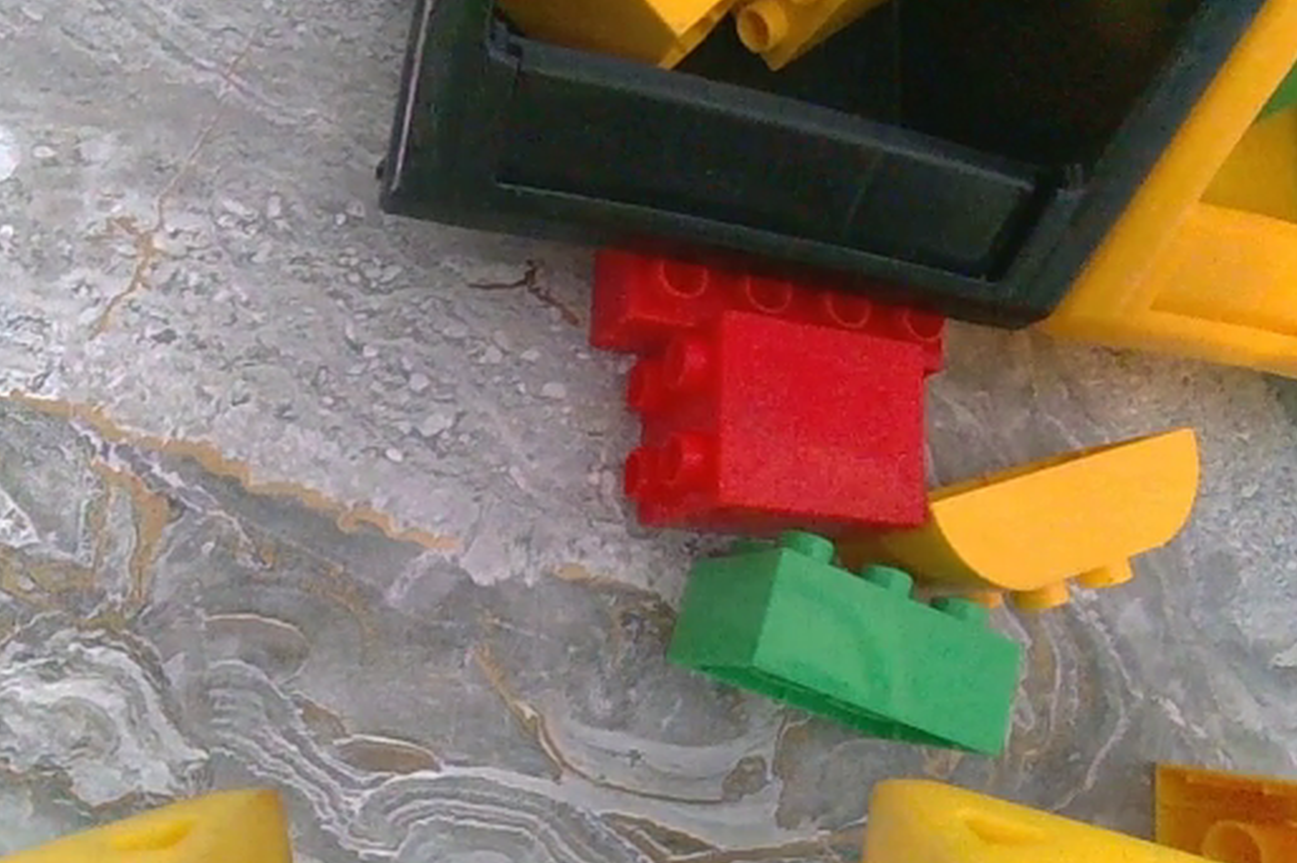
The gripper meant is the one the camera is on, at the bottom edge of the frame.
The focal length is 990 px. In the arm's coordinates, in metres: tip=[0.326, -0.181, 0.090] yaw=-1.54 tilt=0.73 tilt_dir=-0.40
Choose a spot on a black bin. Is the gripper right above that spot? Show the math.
Black bin: pixel (748, 145)
Going straight down, the gripper lands at: (413, 770)
Gap right in the picture ≈ 0.040 m
Gap up in the picture ≈ 0.095 m
Picture right, in the arm's axes = (cos(yaw), sin(yaw)) = (cos(-1.54), sin(-1.54)) = (0.031, -1.000)
Picture up, in the arm's axes = (-sin(yaw), cos(yaw)) = (1.000, 0.031)
Move = gap right · picture right + gap up · picture up = 0.040 · (0.031, -1.000) + 0.095 · (1.000, 0.031) = (0.096, -0.037) m
Goal = tip + move = (0.326, -0.181) + (0.096, -0.037) = (0.422, -0.218) m
Distance to move = √(0.096² + (-0.037)²) = 0.103 m
Lined up (within 0.02 m)? 0.103 ≥ 0.02, so no
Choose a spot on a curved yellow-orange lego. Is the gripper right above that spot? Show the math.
Curved yellow-orange lego: pixel (1063, 516)
Going straight down, the gripper lands at: (413, 770)
Gap right in the picture ≈ 0.106 m
Gap up in the picture ≈ 0.043 m
Picture right, in the arm's axes = (cos(yaw), sin(yaw)) = (cos(-1.54), sin(-1.54)) = (0.031, -1.000)
Picture up, in the arm's axes = (-sin(yaw), cos(yaw)) = (1.000, 0.031)
Move = gap right · picture right + gap up · picture up = 0.106 · (0.031, -1.000) + 0.043 · (1.000, 0.031) = (0.046, -0.105) m
Goal = tip + move = (0.326, -0.181) + (0.046, -0.105) = (0.372, -0.286) m
Distance to move = √(0.046² + (-0.105)²) = 0.115 m
Lined up (within 0.02 m)? 0.115 ≥ 0.02, so no
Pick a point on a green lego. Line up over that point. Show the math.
Green lego: pixel (849, 644)
Going straight down, the gripper lands at: (413, 770)
Gap right in the picture ≈ 0.062 m
Gap up in the picture ≈ 0.020 m
Picture right, in the arm's axes = (cos(yaw), sin(yaw)) = (cos(-1.54), sin(-1.54)) = (0.031, -1.000)
Picture up, in the arm's axes = (-sin(yaw), cos(yaw)) = (1.000, 0.031)
Move = gap right · picture right + gap up · picture up = 0.062 · (0.031, -1.000) + 0.020 · (1.000, 0.031) = (0.022, -0.061) m
Goal = tip + move = (0.326, -0.181) + (0.022, -0.061) = (0.348, -0.242) m
Distance to move = √(0.022² + (-0.061)²) = 0.065 m
Lined up to begin with (within 0.02 m)? 0.065 ≥ 0.02, so no
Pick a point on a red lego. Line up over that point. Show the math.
Red lego: pixel (778, 397)
Going straight down, the gripper lands at: (413, 770)
Gap right in the picture ≈ 0.051 m
Gap up in the picture ≈ 0.058 m
Picture right, in the arm's axes = (cos(yaw), sin(yaw)) = (cos(-1.54), sin(-1.54)) = (0.031, -1.000)
Picture up, in the arm's axes = (-sin(yaw), cos(yaw)) = (1.000, 0.031)
Move = gap right · picture right + gap up · picture up = 0.051 · (0.031, -1.000) + 0.058 · (1.000, 0.031) = (0.060, -0.049) m
Goal = tip + move = (0.326, -0.181) + (0.060, -0.049) = (0.386, -0.230) m
Distance to move = √(0.060² + (-0.049)²) = 0.077 m
Lined up to begin with (within 0.02 m)? 0.077 ≥ 0.02, so no
